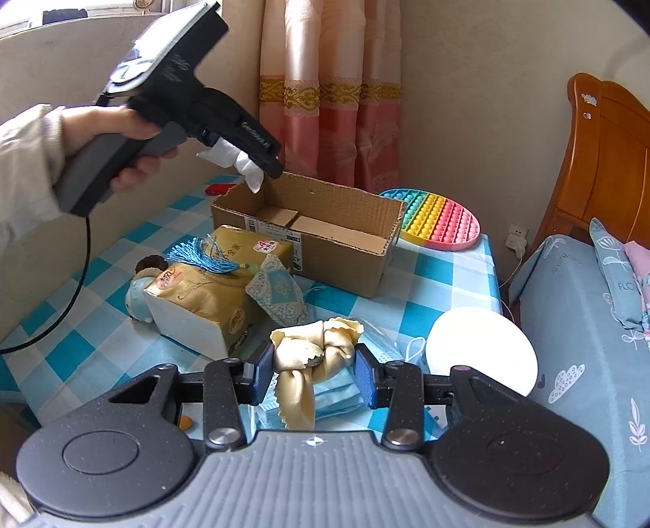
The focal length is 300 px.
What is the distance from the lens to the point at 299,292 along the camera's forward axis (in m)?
0.283

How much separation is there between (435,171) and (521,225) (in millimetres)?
429

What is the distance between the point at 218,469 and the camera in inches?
1.81

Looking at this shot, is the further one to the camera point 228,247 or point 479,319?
point 228,247

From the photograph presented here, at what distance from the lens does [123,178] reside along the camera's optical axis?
6.74 inches

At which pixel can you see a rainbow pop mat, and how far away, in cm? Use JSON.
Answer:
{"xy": [439, 219], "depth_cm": 48.9}

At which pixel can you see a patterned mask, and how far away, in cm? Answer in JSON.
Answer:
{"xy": [280, 291], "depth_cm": 26.5}

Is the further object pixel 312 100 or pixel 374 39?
pixel 374 39

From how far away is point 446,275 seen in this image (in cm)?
38.8

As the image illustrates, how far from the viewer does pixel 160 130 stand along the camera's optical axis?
0.169 m

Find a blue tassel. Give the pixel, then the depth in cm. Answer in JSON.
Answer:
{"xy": [203, 256], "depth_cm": 28.2}

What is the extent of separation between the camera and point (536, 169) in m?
0.870

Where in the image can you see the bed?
(589, 325)

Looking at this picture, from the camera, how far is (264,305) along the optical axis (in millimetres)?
259

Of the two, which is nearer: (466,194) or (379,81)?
(379,81)

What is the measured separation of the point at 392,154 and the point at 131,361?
105.6 centimetres

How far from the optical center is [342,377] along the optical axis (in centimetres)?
23.3

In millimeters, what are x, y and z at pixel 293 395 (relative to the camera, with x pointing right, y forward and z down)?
(-9, 122, 49)

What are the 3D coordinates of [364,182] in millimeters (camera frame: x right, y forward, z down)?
(145, 832, -277)

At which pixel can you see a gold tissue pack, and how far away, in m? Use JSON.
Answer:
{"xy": [203, 301], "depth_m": 0.242}

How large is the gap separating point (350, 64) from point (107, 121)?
587 millimetres

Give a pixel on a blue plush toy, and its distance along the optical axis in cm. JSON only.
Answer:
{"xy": [136, 299], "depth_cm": 26.9}

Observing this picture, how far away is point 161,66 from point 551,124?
1227 mm
